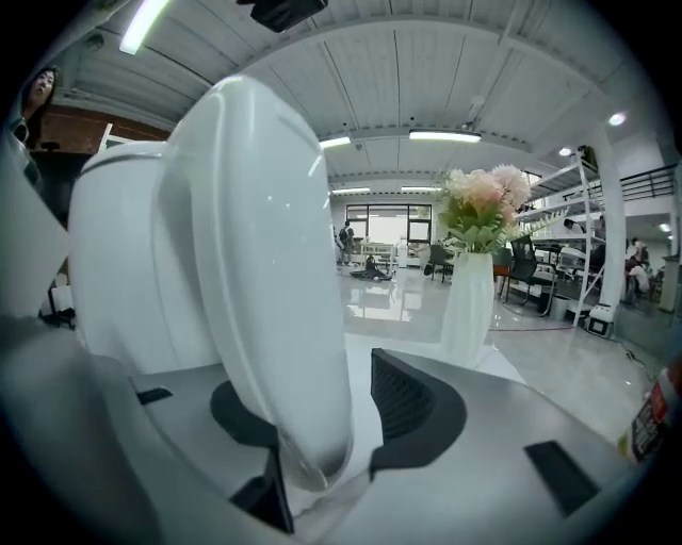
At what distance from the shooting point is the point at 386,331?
4.431 feet

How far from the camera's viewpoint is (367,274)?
3519 millimetres

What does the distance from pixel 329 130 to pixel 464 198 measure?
11.332 feet

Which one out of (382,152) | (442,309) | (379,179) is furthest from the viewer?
(379,179)

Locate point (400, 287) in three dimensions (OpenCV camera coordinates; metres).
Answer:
(1.081, 0.329, 2.757)

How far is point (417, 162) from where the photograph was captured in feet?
11.09

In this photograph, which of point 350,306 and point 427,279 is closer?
point 350,306

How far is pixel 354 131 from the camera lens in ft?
8.16

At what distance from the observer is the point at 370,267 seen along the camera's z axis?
4.15 metres

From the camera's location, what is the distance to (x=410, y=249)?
5.14 meters

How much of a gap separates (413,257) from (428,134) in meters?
4.04

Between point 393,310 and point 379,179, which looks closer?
point 393,310

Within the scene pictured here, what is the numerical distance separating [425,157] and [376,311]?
378.4 centimetres

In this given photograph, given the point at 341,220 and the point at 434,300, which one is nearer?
the point at 434,300

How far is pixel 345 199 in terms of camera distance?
205.28 inches

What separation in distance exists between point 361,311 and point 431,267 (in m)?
2.65

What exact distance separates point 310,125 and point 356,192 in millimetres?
2878

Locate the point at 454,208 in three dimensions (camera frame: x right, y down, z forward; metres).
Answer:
(0.181, -0.097, 0.213)

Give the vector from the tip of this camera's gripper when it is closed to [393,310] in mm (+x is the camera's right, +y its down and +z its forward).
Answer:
(644, 428, 1701)

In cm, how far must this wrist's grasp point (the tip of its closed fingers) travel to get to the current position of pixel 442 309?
212.9

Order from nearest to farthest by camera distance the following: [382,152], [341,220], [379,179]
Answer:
[382,152]
[379,179]
[341,220]

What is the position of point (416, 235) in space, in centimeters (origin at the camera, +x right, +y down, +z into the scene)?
(247.3, -109.5, 485.2)

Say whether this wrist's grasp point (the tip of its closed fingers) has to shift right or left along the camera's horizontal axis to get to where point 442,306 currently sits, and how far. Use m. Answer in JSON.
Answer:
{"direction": "right", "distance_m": 1.341}

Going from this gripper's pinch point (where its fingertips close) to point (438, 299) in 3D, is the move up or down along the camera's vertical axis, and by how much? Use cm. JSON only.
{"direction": "down", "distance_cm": 38.2}

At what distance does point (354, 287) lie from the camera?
276.4 centimetres

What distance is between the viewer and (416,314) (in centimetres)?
166.0

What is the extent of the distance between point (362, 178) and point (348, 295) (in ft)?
12.34
